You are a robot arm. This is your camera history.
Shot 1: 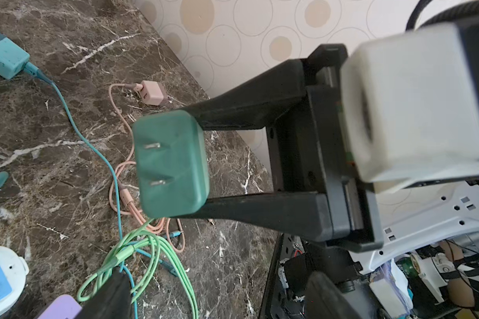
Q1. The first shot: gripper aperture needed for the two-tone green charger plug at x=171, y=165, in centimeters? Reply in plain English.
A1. About 2.9 centimetres, judging by the image.

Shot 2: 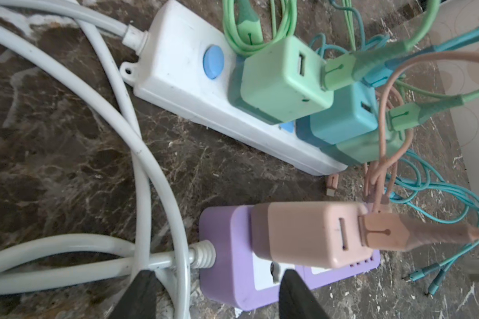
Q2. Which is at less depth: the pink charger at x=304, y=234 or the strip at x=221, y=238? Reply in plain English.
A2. The pink charger, it seems.

